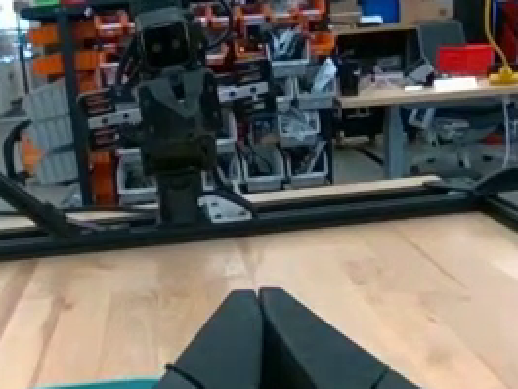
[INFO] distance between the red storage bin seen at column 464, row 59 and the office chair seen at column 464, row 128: 109.8 cm
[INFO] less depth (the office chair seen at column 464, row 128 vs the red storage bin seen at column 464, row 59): The red storage bin
